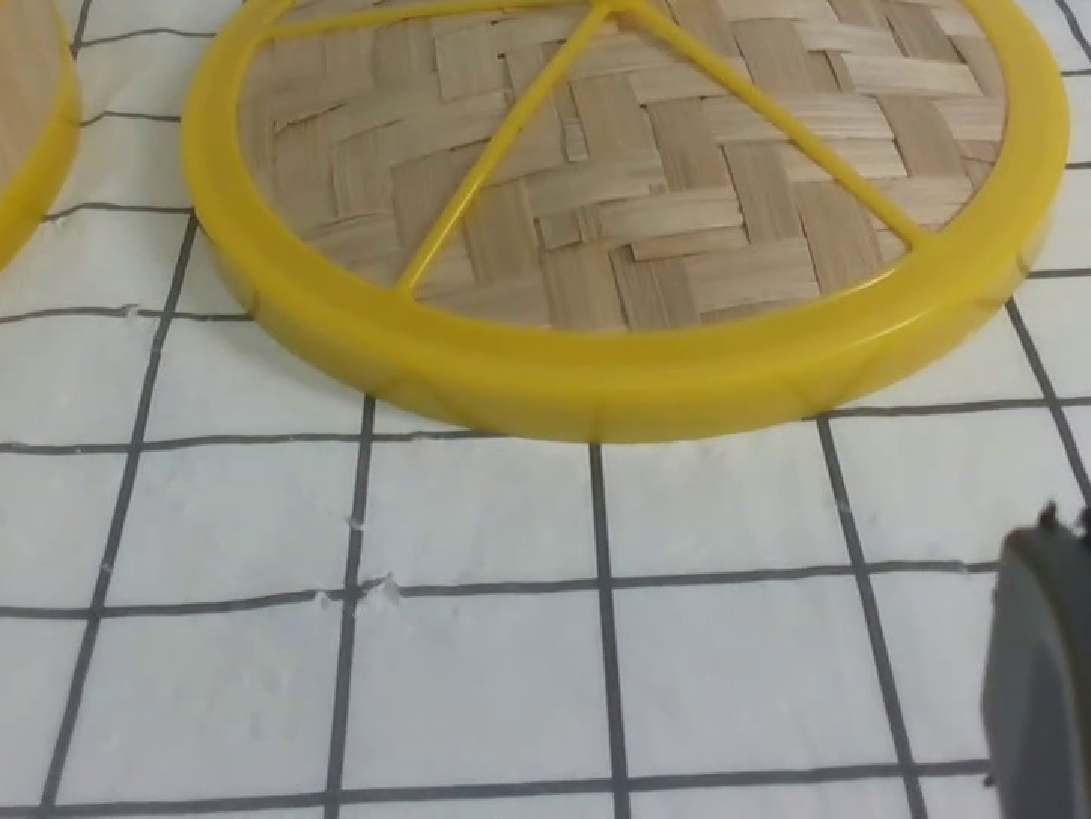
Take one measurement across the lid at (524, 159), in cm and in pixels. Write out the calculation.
True size ≈ 21.1 cm
Edges: (182, 159), (1066, 159)
Size in the image = 1066 − 182 = 884 px
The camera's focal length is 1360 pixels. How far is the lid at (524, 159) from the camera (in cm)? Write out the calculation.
Depth = focal length × true size / size in the image = 1360 × 21.1 / 884 = 32.5 cm
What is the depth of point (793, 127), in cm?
31.2
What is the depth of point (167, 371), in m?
0.308
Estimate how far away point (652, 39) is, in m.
0.334
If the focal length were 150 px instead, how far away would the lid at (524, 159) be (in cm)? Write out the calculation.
Depth = focal length × true size / size in the image = 150 × 21.1 / 884 = 3.6 cm
